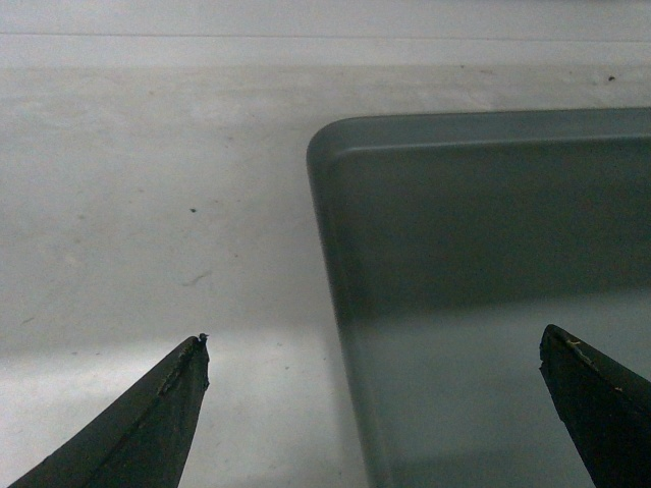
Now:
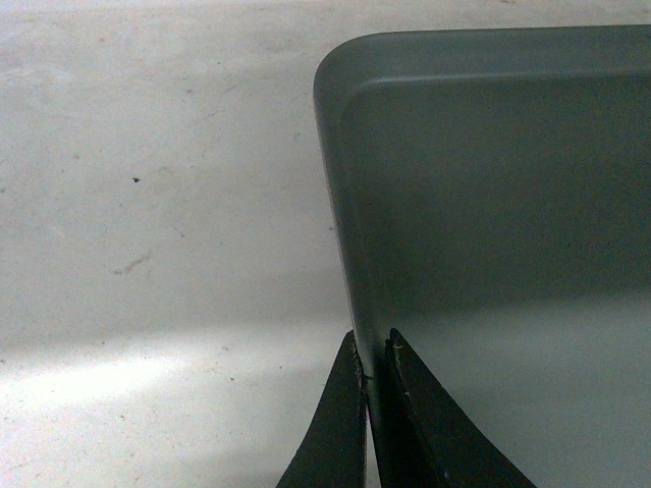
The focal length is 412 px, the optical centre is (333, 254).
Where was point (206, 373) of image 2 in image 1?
[265, 363]
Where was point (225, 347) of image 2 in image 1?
[279, 344]
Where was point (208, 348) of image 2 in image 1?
[265, 344]
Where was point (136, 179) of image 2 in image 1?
[193, 210]
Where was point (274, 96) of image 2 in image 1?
[302, 144]
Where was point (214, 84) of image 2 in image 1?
[250, 133]
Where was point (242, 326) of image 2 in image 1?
[292, 327]
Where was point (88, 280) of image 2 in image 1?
[161, 290]
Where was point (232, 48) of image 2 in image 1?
[263, 103]
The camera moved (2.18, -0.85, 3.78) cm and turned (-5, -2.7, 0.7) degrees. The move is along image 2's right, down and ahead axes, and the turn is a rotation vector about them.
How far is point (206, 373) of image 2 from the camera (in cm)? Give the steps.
Same point in image 1: (265, 363)
Lens distortion: small
With the camera's turn undone = (265, 363) rotated by (5, 2.7, -0.7) degrees = (287, 325)
Disparity in x = 287 − 206 = 81 px
Pixels from centre = 287 − 333 = -46 px
Depth = (focal length × move right − pixels from centre × move ahead) ÷ disparity = (412 × 2.18 − (-46) × 3.78) ÷ 81 = (898.16 − (-173.88)) ÷ 81 = 1072.04 ÷ 81 = 13.2 cm
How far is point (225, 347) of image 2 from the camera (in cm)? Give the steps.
Same point in image 1: (279, 344)
Lens distortion: small
With the camera's turn undone = (279, 344) rotated by (5, 2.7, -0.7) degrees = (300, 307)
Disparity in x = 300 − 225 = 75 px
Pixels from centre = 300 − 333 = -33 px
Depth = (focal length × move right − pixels from centre × move ahead) ÷ disparity = (412 × 2.18 − (-33) × 3.78) ÷ 75 = (898.16 − (-124.74)) ÷ 75 = 1022.9 ÷ 75 = 13.6 cm
